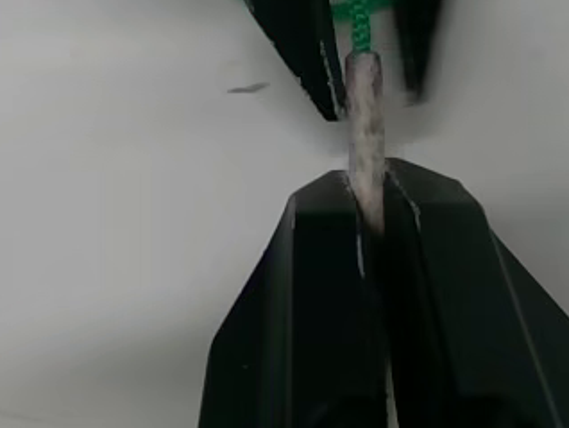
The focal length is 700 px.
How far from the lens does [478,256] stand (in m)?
0.070

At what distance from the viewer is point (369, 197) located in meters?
0.091

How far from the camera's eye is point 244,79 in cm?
11.2

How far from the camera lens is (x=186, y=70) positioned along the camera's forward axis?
0.113 meters

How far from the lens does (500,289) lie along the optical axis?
6.8 centimetres

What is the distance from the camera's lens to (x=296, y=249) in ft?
0.234

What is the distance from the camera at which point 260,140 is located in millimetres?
110

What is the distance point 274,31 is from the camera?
8.6cm

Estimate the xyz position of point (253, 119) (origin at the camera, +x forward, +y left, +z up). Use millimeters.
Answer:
(111, 5, 15)

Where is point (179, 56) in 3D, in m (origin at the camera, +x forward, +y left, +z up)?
(0.113, 0.017, 0.026)

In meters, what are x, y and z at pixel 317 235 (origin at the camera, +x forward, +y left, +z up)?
(0.073, -0.003, -0.002)

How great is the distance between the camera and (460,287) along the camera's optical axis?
6.7cm
